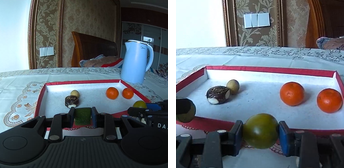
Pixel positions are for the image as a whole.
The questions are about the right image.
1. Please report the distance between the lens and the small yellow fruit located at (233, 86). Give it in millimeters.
Roughly 328mm.
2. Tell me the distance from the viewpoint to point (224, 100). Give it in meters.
Roughly 0.304m.
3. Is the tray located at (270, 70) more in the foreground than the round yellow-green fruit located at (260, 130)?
No.
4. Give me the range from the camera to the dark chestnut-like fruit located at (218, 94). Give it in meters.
Roughly 0.297m.
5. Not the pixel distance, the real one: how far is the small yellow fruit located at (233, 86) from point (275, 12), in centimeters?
Roughly 88.3cm.
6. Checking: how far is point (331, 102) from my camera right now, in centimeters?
Roughly 24.6cm.
